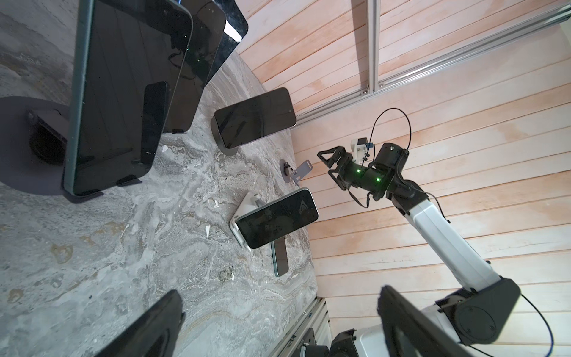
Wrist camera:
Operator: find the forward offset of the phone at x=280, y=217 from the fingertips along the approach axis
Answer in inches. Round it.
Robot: 10
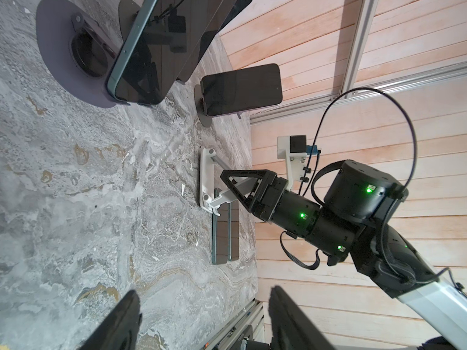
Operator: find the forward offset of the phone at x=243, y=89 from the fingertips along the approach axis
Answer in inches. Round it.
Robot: 14
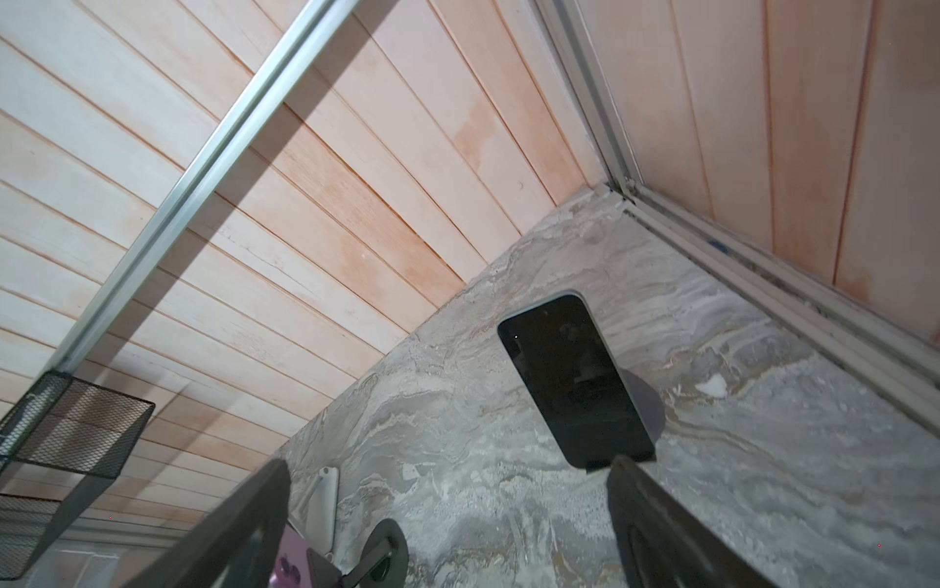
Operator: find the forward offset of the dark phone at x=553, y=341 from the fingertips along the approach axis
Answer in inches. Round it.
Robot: 6
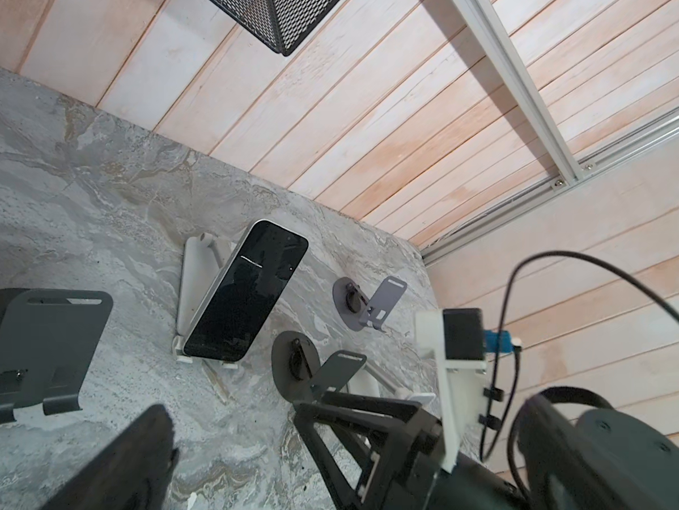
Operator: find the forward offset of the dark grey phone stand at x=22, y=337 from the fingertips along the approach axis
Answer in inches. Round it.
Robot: 5
